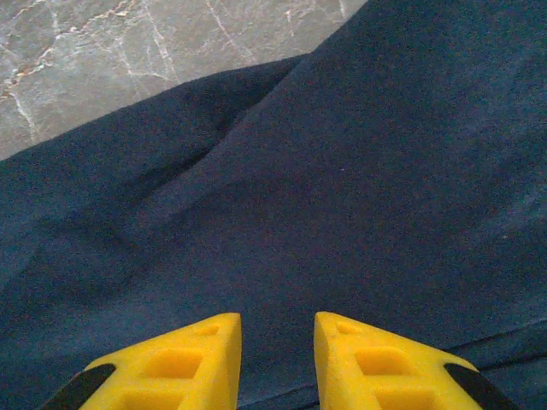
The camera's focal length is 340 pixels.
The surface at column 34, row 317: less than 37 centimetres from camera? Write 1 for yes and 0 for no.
1
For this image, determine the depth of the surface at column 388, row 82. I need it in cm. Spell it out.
twelve centimetres
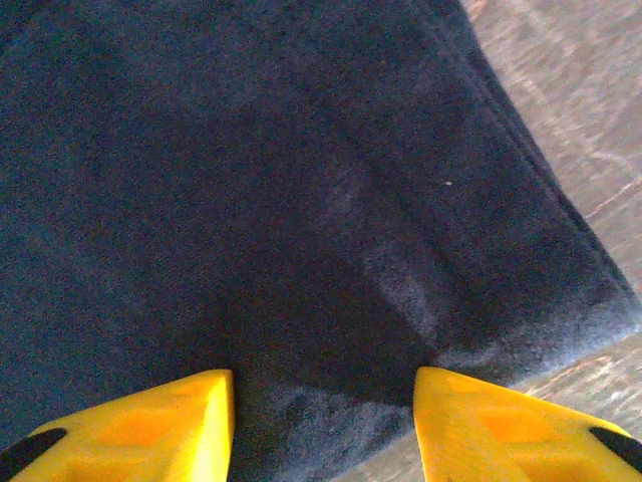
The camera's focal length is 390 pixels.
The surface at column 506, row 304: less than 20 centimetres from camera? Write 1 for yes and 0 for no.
1
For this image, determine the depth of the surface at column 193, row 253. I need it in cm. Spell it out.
nine centimetres
